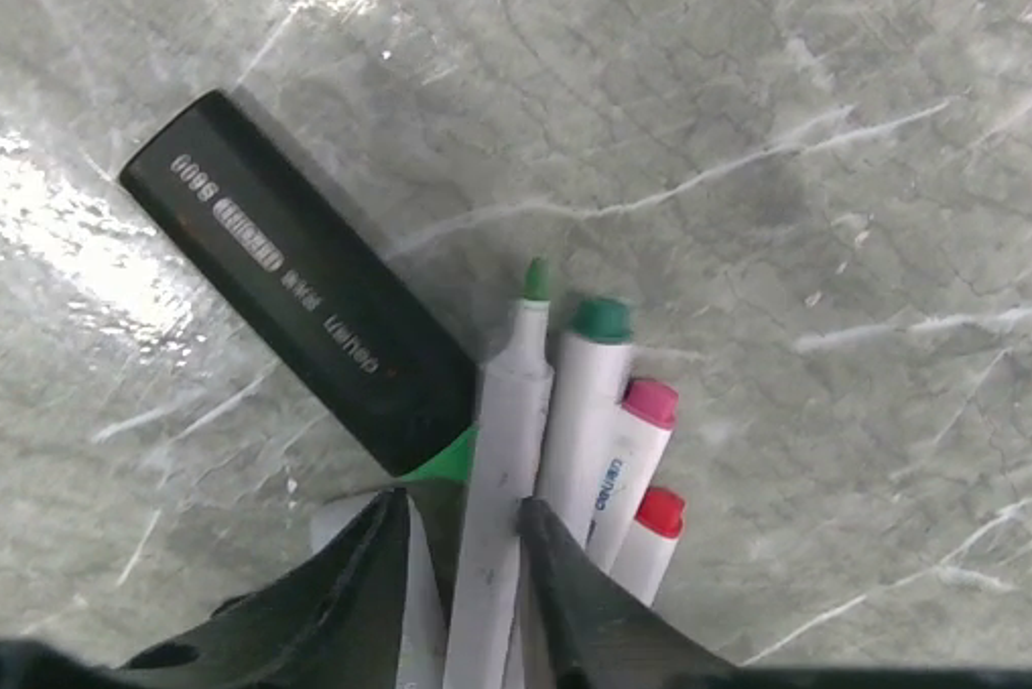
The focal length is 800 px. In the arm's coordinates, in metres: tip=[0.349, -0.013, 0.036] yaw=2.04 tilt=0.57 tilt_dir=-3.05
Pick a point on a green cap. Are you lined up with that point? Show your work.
Green cap: pixel (602, 322)
Spot straight below the gripper: (456, 491)
Offset right in the image ≈ 0.028 m
Offset up in the image ≈ 0.034 m
Image right, in the arm's axes = (cos(yaw), sin(yaw)) = (cos(2.04), sin(2.04)) = (-0.452, 0.892)
Image up, in the arm's axes = (-sin(yaw), cos(yaw)) = (-0.892, -0.452)
Move = offset right × image right + offset up × image up = 0.028 × (-0.452, 0.892) + 0.034 × (-0.892, -0.452) = (-0.043, 0.010) m
New position = tip + move = (0.349, -0.013) + (-0.043, 0.010) = (0.306, -0.003) m
Distance to move = √((-0.043)² + 0.010²) = 0.044 m
Lined up (within 0.02 m)? 0.044 ≥ 0.02, so no
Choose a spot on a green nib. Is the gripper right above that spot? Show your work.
Green nib: pixel (537, 273)
Spot straight below the gripper: (456, 491)
Offset right in the image ≈ 0.018 m
Offset up in the image ≈ 0.041 m
Image right, in the arm's axes = (cos(yaw), sin(yaw)) = (cos(2.04), sin(2.04)) = (-0.452, 0.892)
Image up, in the arm's axes = (-sin(yaw), cos(yaw)) = (-0.892, -0.452)
Move = offset right × image right + offset up × image up = 0.018 × (-0.452, 0.892) + 0.041 × (-0.892, -0.452) = (-0.045, -0.002) m
New position = tip + move = (0.349, -0.013) + (-0.045, -0.002) = (0.304, -0.015) m
Distance to move = √((-0.045)² + (-0.002)²) = 0.045 m
Lined up (within 0.02 m)? 0.045 ≥ 0.02, so no
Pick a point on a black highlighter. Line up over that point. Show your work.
Black highlighter: pixel (212, 181)
Spot straight below the gripper: (456, 491)
Offset right in the image ≈ -0.039 m
Offset up in the image ≈ 0.059 m
Image right, in the arm's axes = (cos(yaw), sin(yaw)) = (cos(2.04), sin(2.04)) = (-0.452, 0.892)
Image up, in the arm's axes = (-sin(yaw), cos(yaw)) = (-0.892, -0.452)
Move = offset right × image right + offset up × image up = -0.039 × (-0.452, 0.892) + 0.059 × (-0.892, -0.452) = (-0.035, -0.061) m
New position = tip + move = (0.349, -0.013) + (-0.035, -0.061) = (0.314, -0.074) m
Distance to move = √((-0.035)² + (-0.061)²) = 0.070 m
Lined up to begin with (within 0.02 m)? 0.070 ≥ 0.02, so no
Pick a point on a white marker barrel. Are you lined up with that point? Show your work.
White marker barrel: pixel (655, 531)
Spot straight below the gripper: (456, 491)
Offset right in the image ≈ 0.046 m
Offset up in the image ≈ -0.017 m
Image right, in the arm's axes = (cos(yaw), sin(yaw)) = (cos(2.04), sin(2.04)) = (-0.452, 0.892)
Image up, in the arm's axes = (-sin(yaw), cos(yaw)) = (-0.892, -0.452)
Move = offset right × image right + offset up × image up = 0.046 × (-0.452, 0.892) + (-0.017) × (-0.892, -0.452) = (-0.006, 0.049) m
New position = tip + move = (0.349, -0.013) + (-0.006, 0.049) = (0.343, 0.036) m
Distance to move = √((-0.006)² + 0.049²) = 0.049 m
Lined up (within 0.02 m)? 0.049 ≥ 0.02, so no
